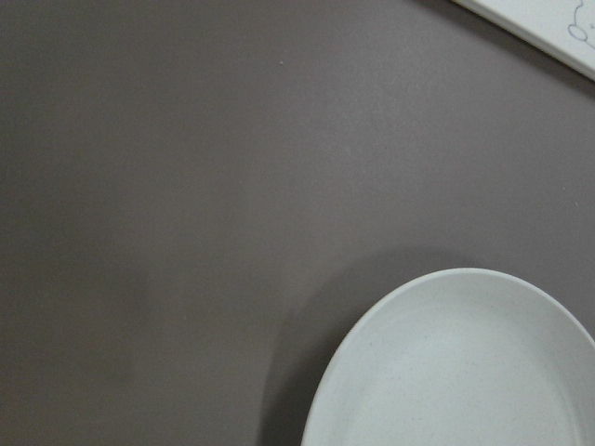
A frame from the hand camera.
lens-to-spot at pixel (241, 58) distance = 25.0 centimetres
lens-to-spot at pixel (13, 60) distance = 21.2 centimetres
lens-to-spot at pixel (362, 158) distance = 26.1 centimetres
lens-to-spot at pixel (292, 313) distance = 22.7 centimetres
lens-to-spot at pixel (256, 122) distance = 24.4 centimetres
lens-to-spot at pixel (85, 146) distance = 21.4 centimetres
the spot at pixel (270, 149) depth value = 24.3 centimetres
